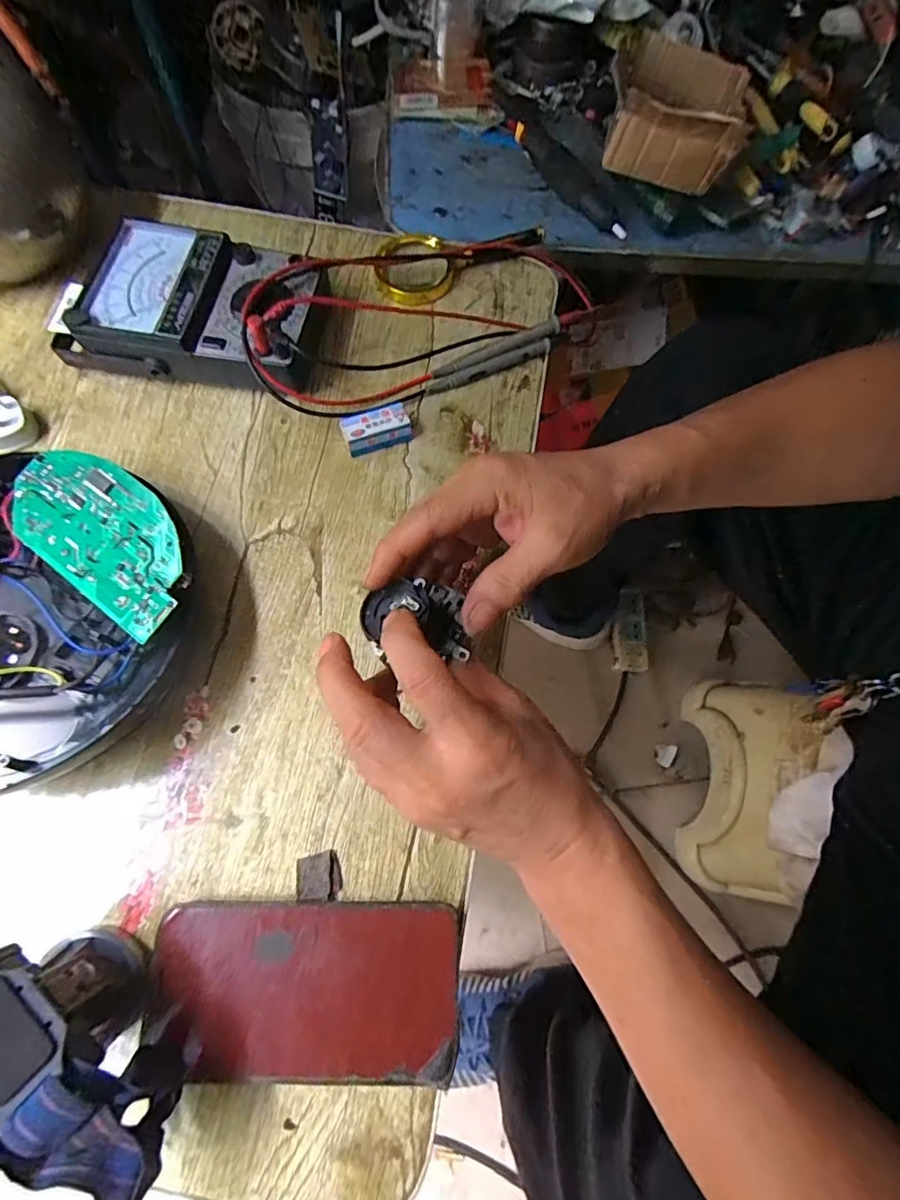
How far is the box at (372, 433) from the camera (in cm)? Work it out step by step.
Edges: (343, 439), (411, 419)
True size across the view ≈ 5.4 cm
Size in pixels = √((411 - 343)² + (439 - 419)²) = 71 px
Focal length ≈ 520 px
Distance from the camera = focal length · true size / size in pixels = 520 · 5.4 / 71 = 39.5 cm
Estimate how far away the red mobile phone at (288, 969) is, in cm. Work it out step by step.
Edges: (154, 965), (459, 965)
True size across the view ≈ 16.7 cm
Size in pixels = 459 - 154 = 305 px
Distance from the camera = focal length · true size / size in pixels = 520 · 16.7 / 305 = 28.5 cm
